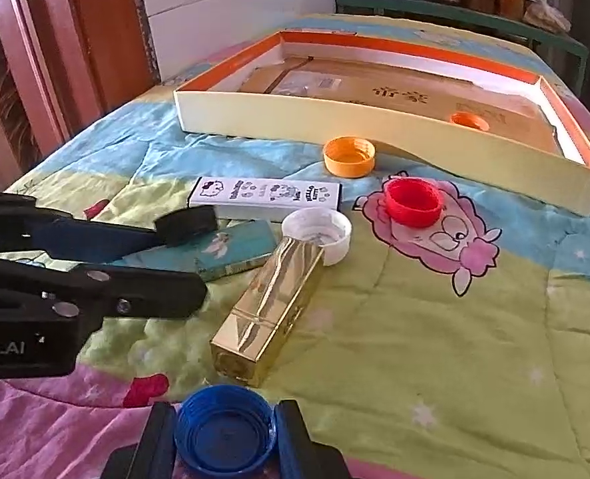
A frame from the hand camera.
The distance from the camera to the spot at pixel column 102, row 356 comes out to 0.14 metres.
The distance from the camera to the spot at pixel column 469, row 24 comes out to 1.08 metres.
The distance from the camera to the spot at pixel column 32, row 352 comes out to 0.08 metres.
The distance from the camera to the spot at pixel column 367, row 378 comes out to 0.14 metres.
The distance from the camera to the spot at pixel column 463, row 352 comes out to 0.14 metres.
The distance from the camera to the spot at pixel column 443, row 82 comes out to 0.38 metres.
